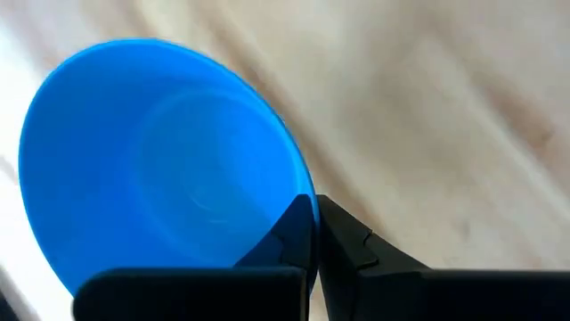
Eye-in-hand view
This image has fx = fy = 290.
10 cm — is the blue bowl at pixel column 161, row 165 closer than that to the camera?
nope
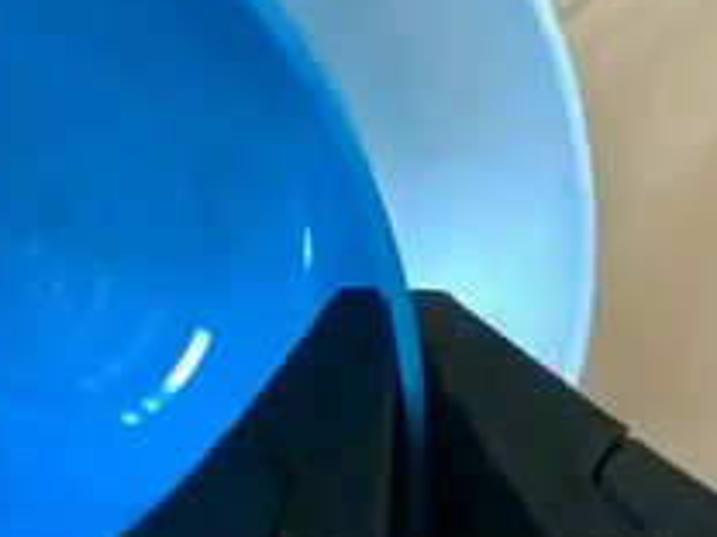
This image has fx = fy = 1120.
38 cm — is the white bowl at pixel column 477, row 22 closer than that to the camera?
yep
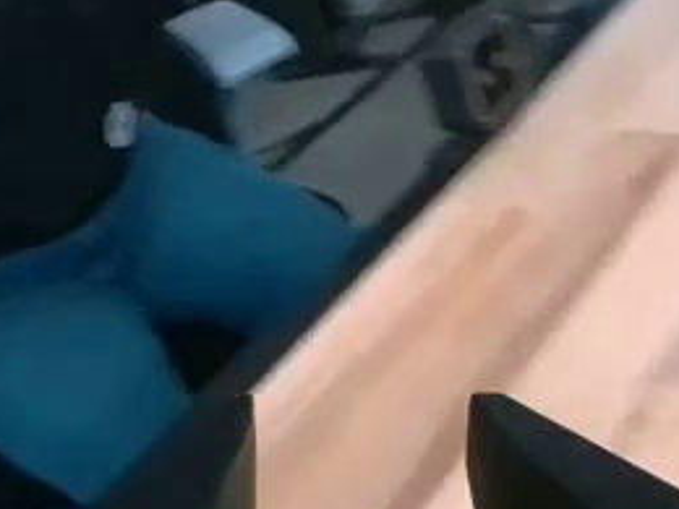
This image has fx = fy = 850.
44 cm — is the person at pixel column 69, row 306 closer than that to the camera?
nope
